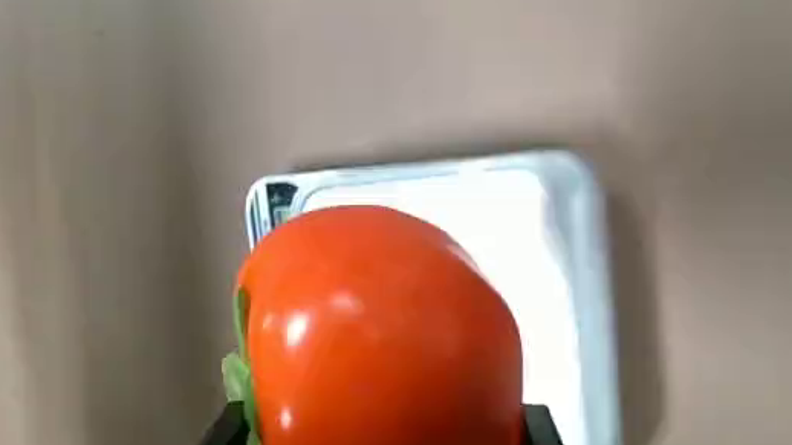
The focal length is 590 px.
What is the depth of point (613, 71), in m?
0.243
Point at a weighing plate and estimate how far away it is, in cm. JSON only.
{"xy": [525, 211], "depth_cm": 23.6}
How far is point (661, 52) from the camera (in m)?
0.233
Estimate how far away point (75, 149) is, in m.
0.458
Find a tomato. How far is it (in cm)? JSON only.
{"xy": [383, 344], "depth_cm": 11.9}
